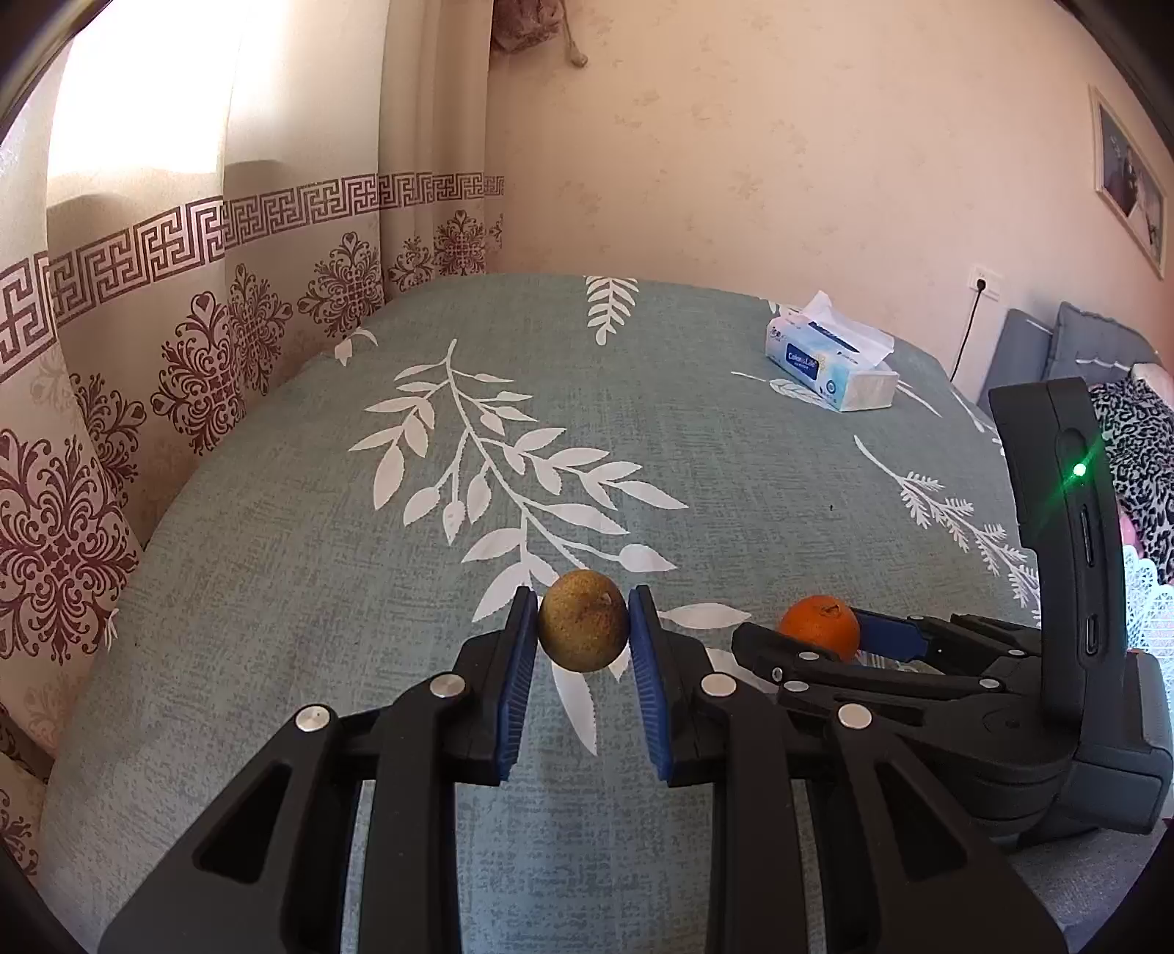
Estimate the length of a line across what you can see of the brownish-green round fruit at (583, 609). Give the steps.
Real span ≈ 2.8 cm
Edge pixels: (583, 569), (583, 671)
Span in pixels = 671 - 569 = 102 px
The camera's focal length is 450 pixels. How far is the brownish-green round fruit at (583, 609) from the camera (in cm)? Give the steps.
Distance from the camera = focal length × real span / span in pixels = 450 × 2.8 / 102 = 12.4 cm
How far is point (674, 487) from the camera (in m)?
0.271
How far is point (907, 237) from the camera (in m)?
0.918
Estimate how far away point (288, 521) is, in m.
0.207
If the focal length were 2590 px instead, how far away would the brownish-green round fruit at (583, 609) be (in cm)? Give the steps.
Distance from the camera = focal length × real span / span in pixels = 2590 × 2.8 / 102 = 71.1 cm
